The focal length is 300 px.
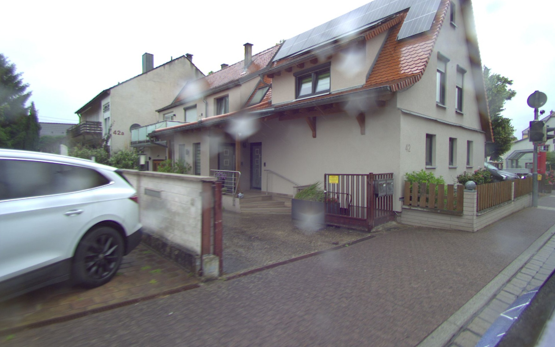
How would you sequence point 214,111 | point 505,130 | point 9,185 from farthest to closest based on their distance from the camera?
1. point 505,130
2. point 214,111
3. point 9,185

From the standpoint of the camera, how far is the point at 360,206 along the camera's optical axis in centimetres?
816

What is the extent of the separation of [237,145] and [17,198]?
764 centimetres

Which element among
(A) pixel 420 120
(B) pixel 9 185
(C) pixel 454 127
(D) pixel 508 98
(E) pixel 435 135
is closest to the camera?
(B) pixel 9 185

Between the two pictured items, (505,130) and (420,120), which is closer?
(420,120)

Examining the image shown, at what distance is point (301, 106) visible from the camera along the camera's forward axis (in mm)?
9109

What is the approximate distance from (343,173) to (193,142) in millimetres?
6610

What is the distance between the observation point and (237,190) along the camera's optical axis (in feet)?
40.5

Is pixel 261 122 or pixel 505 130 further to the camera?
pixel 505 130

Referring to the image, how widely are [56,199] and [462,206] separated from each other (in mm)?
7562

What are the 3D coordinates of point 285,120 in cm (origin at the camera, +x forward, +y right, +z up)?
(1028, 29, 180)

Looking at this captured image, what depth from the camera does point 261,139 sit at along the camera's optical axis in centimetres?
1196

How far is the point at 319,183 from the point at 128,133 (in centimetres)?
1859

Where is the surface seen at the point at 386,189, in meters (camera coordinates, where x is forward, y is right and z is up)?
(7.31, 2.68, -0.36)

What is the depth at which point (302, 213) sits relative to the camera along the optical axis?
28.4 ft

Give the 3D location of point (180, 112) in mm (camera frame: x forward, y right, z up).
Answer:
(19293, -6402, 3904)

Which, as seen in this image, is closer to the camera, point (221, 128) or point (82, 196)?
point (82, 196)

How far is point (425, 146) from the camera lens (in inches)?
344

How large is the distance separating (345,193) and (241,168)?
199 inches

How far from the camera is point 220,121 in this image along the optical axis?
32.3 feet

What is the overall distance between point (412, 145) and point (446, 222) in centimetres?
219

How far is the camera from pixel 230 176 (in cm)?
1218

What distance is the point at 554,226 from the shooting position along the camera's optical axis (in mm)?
7392
